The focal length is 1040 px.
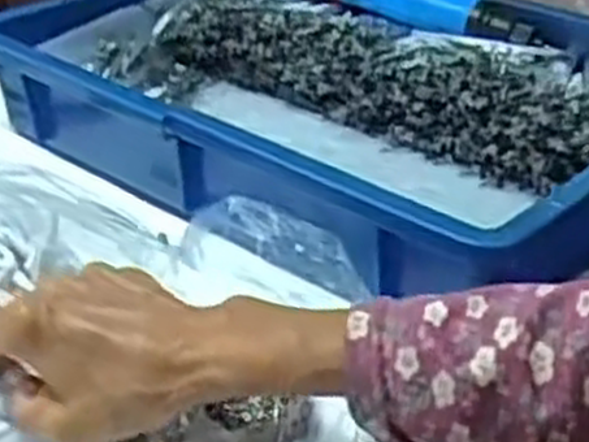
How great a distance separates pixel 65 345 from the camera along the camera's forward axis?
40.7 cm

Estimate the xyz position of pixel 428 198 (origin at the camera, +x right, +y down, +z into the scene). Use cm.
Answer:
(8.4, -1.4, 65.1)

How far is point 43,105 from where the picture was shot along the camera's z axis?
0.717m

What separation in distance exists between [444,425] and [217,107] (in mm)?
464

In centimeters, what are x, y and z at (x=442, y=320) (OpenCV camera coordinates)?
(5.6, 3.7, 38.9)

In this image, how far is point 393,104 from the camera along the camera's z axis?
2.267 feet

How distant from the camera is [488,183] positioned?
642 millimetres

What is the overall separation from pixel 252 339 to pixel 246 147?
18.5cm

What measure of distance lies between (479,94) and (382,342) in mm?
302

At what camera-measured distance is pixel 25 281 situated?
52.5 centimetres

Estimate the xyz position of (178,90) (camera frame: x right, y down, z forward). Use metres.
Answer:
(-0.087, -0.098, 0.786)

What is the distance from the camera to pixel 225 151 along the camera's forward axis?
57.6cm

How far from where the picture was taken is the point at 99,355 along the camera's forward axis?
403mm

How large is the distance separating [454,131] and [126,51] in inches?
11.06

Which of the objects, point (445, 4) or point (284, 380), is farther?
point (445, 4)

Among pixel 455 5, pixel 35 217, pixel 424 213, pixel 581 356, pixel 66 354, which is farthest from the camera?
pixel 455 5

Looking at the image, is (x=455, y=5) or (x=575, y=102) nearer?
(x=575, y=102)

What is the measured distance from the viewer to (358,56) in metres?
0.716

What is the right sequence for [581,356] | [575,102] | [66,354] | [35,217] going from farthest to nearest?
[575,102] > [35,217] > [66,354] > [581,356]

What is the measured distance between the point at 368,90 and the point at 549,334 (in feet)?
1.183

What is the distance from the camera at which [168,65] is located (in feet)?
2.656

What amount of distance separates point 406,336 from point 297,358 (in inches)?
1.64
